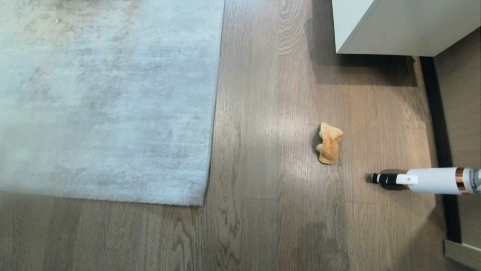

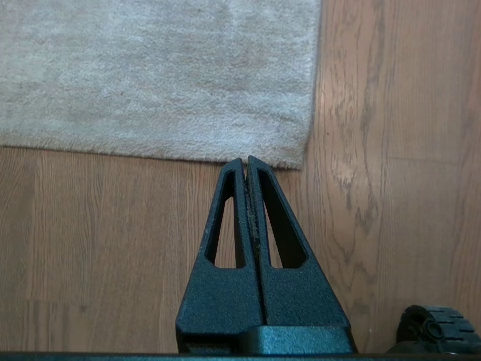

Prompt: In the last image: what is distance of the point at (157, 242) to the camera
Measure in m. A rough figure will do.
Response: ~0.58 m

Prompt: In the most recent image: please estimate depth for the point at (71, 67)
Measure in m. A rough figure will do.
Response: ~0.57 m

